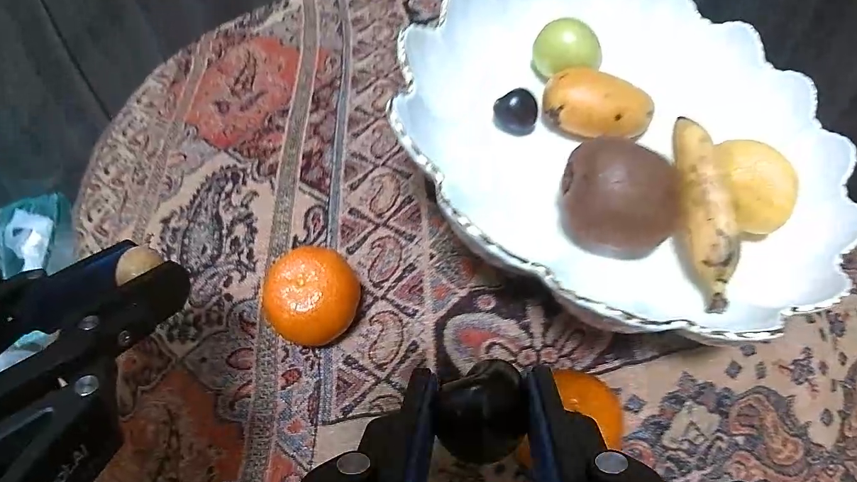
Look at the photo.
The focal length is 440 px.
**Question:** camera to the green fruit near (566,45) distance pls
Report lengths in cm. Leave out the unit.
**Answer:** 25.2

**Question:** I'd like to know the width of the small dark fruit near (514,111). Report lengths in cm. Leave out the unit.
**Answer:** 2.6

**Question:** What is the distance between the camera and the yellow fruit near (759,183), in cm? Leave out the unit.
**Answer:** 19.8

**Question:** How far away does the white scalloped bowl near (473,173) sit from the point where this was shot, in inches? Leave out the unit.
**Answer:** 9.1

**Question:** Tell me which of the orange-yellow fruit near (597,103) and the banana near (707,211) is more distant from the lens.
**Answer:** orange-yellow fruit

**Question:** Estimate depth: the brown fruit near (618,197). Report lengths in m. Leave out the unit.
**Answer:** 0.191

